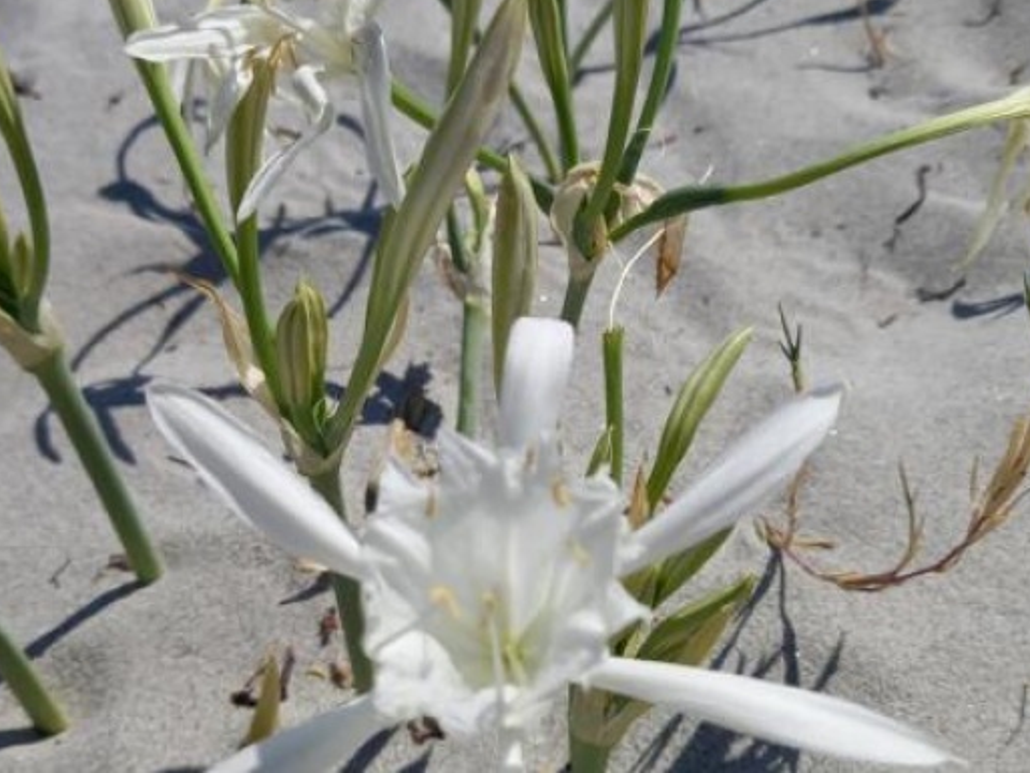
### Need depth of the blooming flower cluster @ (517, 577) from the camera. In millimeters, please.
325

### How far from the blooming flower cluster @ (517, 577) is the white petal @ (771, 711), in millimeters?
45

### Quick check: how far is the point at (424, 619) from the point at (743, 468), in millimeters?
55

